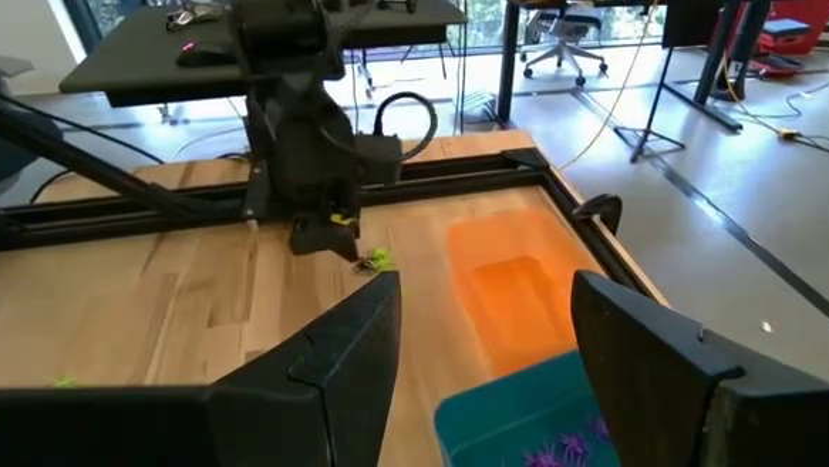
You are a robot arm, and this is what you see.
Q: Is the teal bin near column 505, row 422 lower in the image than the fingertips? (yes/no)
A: Yes.
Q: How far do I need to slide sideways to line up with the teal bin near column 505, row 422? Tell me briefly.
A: 0.036 meters to the right or so.
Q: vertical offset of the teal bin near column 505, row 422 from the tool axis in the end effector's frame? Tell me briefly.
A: Just 0.248 meters down.
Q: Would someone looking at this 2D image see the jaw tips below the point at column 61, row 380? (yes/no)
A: No.
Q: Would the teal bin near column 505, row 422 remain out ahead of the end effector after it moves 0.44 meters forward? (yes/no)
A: no
